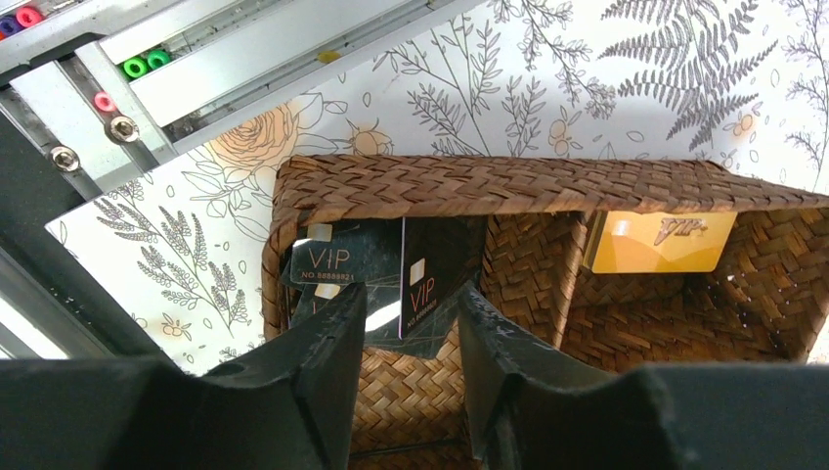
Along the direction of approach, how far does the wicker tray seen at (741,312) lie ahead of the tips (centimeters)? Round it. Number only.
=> 4
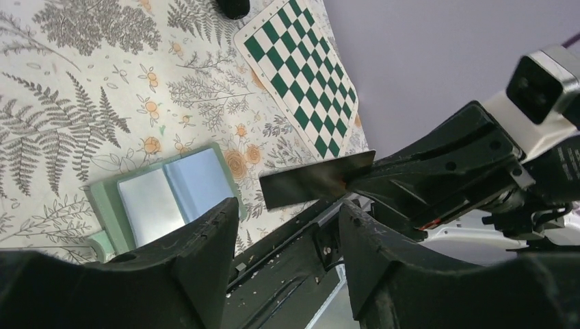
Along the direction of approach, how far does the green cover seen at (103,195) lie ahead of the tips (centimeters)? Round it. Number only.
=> 7
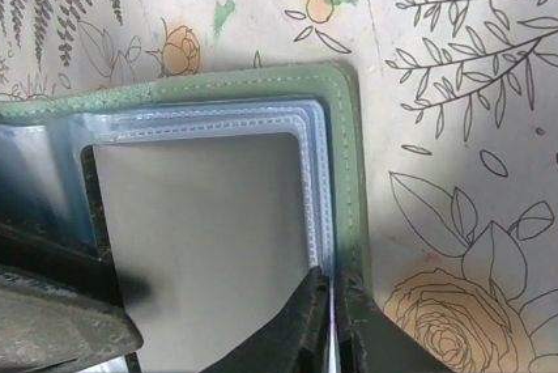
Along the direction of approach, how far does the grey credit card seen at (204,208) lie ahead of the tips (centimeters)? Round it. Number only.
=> 2
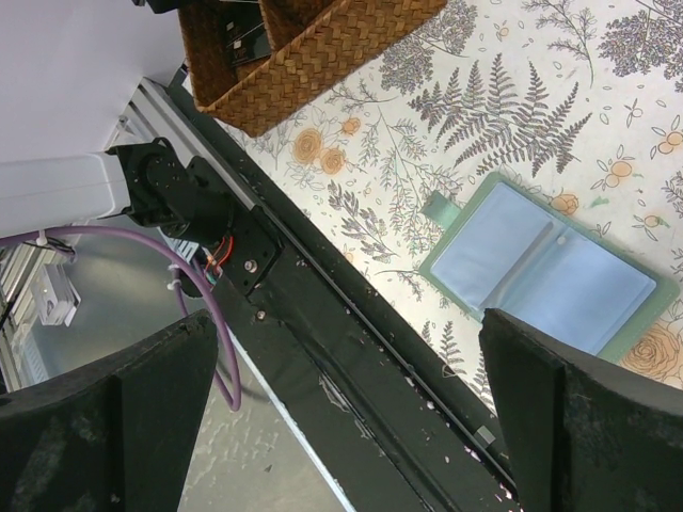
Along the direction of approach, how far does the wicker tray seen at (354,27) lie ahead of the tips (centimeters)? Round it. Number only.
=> 35
